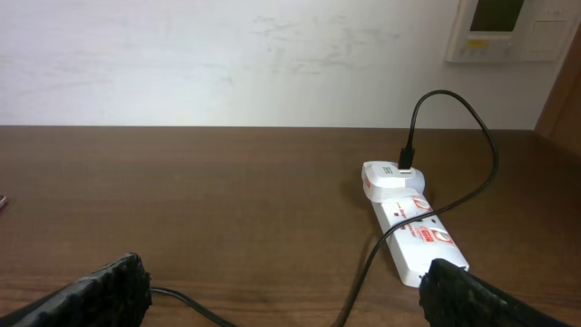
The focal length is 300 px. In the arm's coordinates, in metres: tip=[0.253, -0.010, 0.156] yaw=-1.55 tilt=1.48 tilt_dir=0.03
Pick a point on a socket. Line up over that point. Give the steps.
Socket: at (416, 231)
Going straight down, the gripper lands: below the picture
Offset right in the picture: about 0.137 m
Offset up in the picture: about 0.176 m
Picture right, in the arm's axes = (cos(yaw), sin(yaw)) = (cos(-1.55), sin(-1.55)) = (0.021, -1.000)
Picture up, in the arm's axes = (-sin(yaw), cos(yaw)) = (1.000, 0.021)
Move = offset right * picture right + offset up * picture up = 0.137 * (0.021, -1.000) + 0.176 * (1.000, 0.021) = (0.179, -0.133) m
New position = tip + move = (0.253, -0.010) + (0.179, -0.133) = (0.432, -0.143) m
Distance to move = sqrt(0.179^2 + (-0.133)^2) = 0.223 m
Lined up before the move (within 0.02 m)? 0.223 >= 0.02, so no
